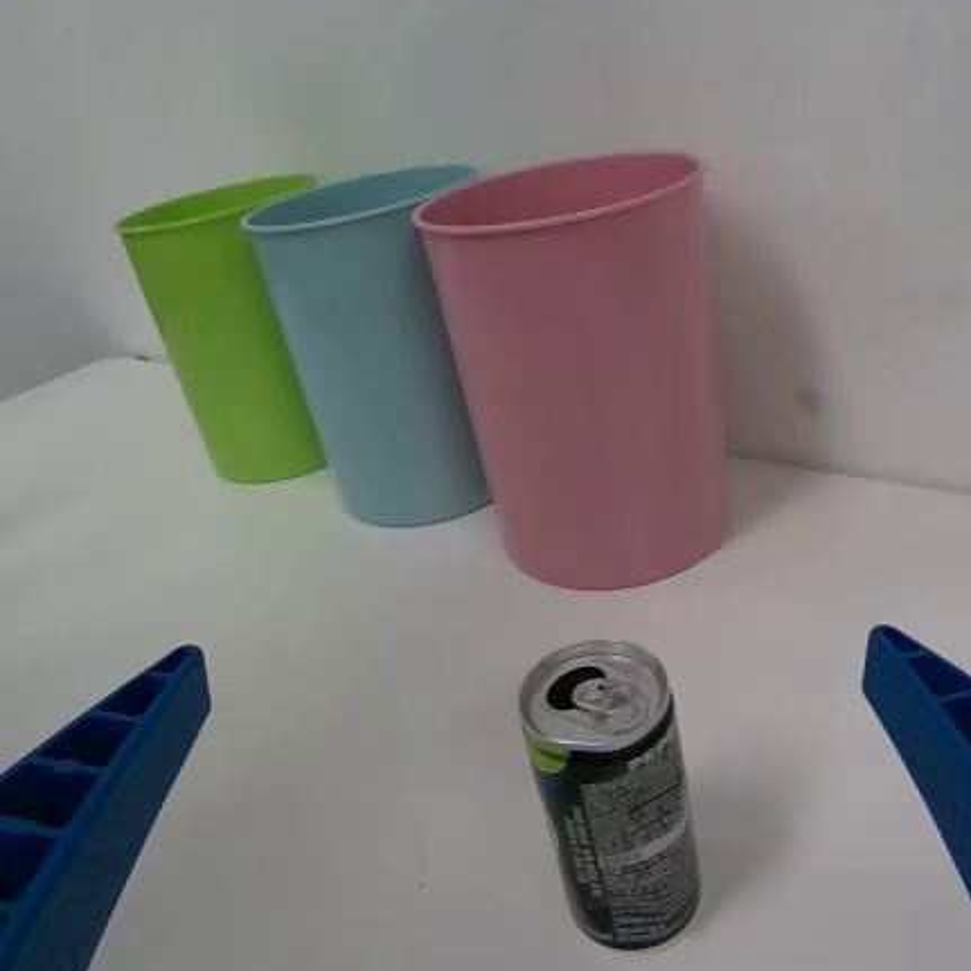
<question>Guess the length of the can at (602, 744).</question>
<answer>11.2 cm</answer>
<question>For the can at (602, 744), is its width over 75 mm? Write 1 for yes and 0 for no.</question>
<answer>0</answer>
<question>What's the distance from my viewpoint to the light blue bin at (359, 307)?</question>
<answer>55.2 cm</answer>
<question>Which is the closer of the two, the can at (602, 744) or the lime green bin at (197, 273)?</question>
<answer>the can</answer>
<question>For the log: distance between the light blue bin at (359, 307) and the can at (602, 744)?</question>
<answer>34.6 cm</answer>
